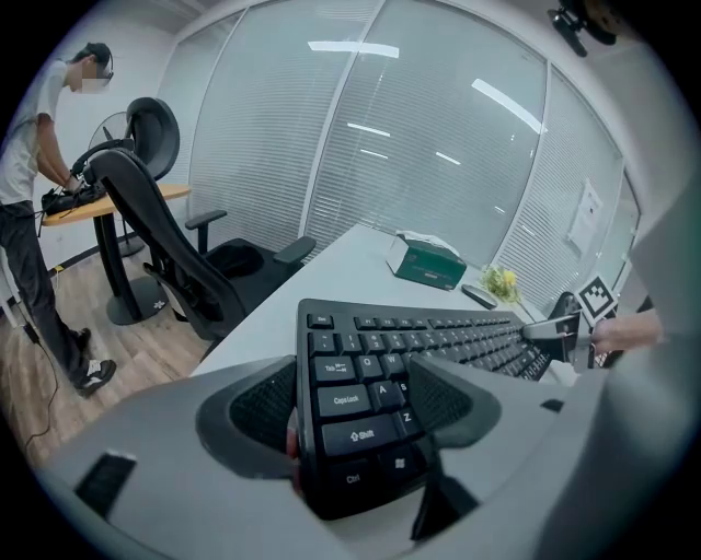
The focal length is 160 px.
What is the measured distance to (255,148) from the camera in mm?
707

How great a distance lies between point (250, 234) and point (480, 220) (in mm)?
1345

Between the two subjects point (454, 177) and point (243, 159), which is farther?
point (243, 159)

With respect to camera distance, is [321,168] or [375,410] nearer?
[375,410]

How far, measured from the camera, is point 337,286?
0.797ft

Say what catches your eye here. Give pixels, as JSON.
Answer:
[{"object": "keyboard", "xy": [437, 338]}, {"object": "person", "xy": [29, 218]}]

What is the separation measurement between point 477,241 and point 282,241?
43.60 inches

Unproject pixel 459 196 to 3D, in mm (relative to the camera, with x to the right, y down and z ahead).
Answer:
(525, -413, 683)

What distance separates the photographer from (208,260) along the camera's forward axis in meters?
0.66

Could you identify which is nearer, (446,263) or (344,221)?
(446,263)

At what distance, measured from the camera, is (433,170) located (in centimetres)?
65.6

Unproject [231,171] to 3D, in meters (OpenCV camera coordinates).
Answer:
(-0.753, -0.675, 0.776)

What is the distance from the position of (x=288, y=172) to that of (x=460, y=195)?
2.921 ft

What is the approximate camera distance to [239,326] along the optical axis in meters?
0.14

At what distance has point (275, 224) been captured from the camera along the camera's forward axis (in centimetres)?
89.3

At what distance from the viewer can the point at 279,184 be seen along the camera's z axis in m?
0.79

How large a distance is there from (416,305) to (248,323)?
23.8 cm

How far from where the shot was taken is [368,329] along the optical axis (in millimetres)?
115
